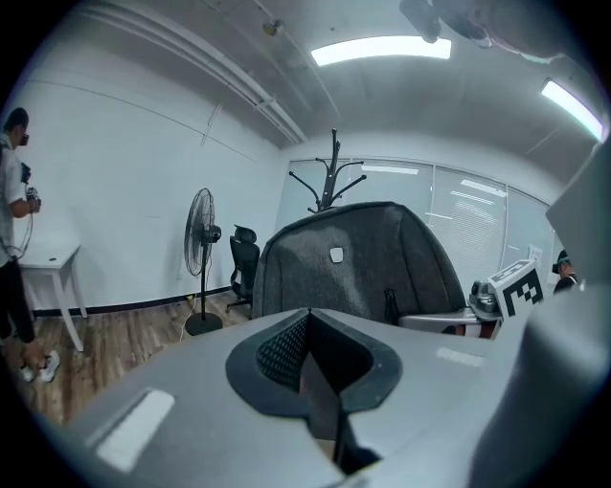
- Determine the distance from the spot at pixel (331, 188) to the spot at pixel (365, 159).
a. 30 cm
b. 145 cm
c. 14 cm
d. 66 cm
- b
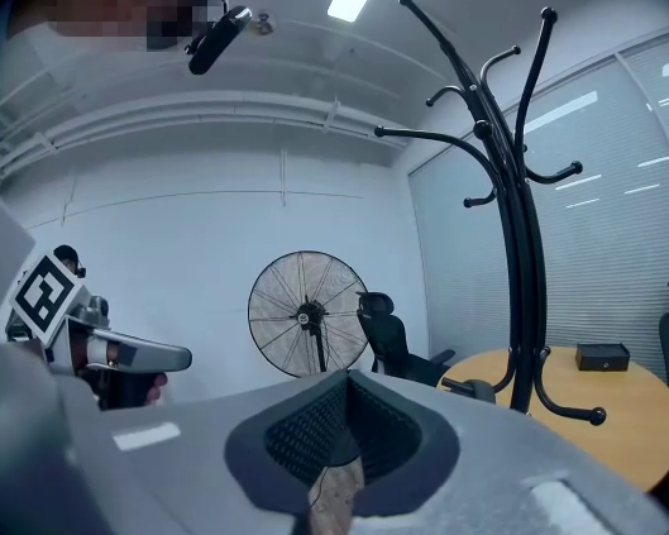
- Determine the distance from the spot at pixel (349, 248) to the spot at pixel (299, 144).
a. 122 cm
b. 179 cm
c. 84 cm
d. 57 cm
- a
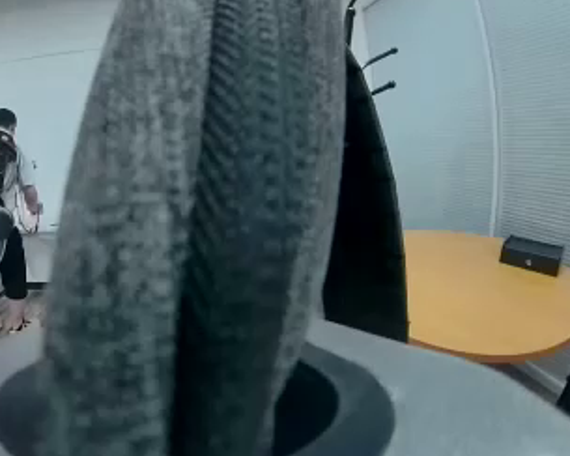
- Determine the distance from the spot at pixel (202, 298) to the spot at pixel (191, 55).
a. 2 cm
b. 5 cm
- b
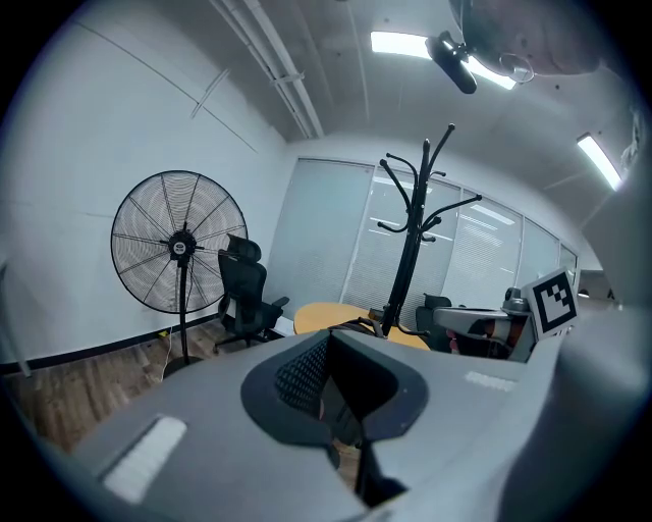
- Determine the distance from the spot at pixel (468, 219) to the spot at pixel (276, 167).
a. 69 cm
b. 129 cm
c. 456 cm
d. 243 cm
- d
